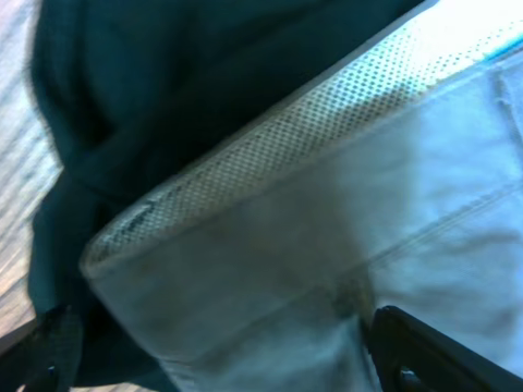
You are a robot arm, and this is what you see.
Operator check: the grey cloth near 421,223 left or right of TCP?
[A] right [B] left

[A]

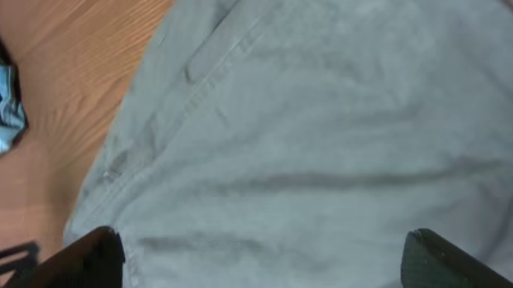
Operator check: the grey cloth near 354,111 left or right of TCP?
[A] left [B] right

[B]

